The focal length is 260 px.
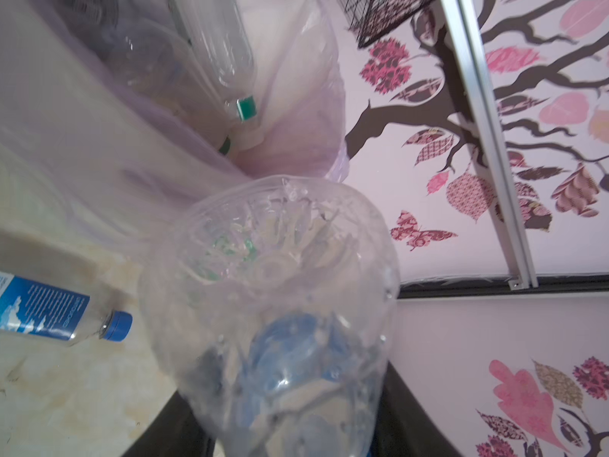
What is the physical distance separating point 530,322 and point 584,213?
1.039 ft

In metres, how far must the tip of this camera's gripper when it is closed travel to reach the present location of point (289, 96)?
0.27

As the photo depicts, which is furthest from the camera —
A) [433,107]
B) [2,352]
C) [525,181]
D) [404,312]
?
[404,312]

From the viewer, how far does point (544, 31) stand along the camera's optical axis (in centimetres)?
36.0

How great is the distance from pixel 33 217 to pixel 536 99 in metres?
0.72

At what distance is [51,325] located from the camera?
0.23 meters

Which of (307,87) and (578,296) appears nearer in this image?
(307,87)

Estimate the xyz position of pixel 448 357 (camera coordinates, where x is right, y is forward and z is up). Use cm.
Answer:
(43.1, 81.2, -35.9)

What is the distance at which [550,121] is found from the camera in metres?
0.45

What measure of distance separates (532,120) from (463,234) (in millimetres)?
331

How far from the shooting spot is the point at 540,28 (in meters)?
0.36

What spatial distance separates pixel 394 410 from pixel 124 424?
1.250 ft

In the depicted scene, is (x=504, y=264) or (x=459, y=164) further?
(x=504, y=264)

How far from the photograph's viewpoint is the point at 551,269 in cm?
74.6

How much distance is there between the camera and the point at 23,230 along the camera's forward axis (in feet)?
0.85

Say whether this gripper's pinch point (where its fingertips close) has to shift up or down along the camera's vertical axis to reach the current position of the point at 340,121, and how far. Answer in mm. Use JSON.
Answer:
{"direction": "up", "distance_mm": 143}

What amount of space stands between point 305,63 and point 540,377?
877mm

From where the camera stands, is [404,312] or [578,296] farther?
[404,312]

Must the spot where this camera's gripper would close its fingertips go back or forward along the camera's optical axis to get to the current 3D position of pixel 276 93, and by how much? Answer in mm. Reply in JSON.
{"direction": "forward", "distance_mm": 201}

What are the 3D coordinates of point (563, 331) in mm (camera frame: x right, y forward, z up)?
(657, 704, -243)

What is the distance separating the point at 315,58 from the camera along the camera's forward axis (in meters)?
0.27

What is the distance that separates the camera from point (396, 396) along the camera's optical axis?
0.234ft

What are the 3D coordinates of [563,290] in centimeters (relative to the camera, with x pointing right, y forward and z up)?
(68.8, 73.4, -15.2)

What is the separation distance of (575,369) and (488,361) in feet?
0.54

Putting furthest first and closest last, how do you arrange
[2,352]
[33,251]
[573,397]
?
[573,397], [33,251], [2,352]

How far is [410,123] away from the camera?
0.51 m

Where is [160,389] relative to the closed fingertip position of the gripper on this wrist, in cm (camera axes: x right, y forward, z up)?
(-18.9, 24.7, -15.6)
